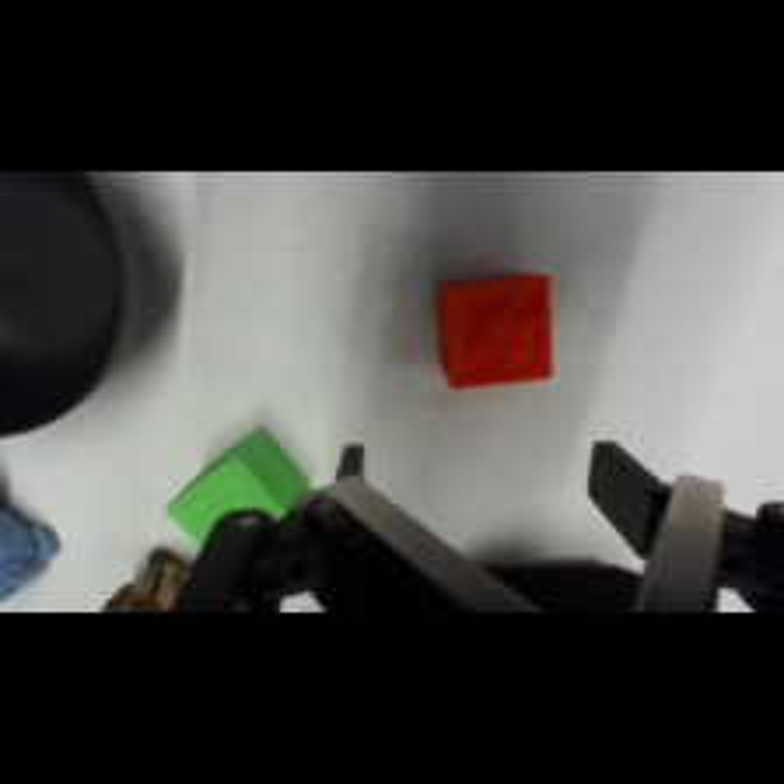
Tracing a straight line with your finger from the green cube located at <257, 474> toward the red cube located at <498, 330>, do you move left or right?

Right

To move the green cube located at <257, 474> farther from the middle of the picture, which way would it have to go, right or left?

Left

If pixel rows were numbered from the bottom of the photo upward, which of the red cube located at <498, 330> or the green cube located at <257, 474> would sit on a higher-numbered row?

The red cube

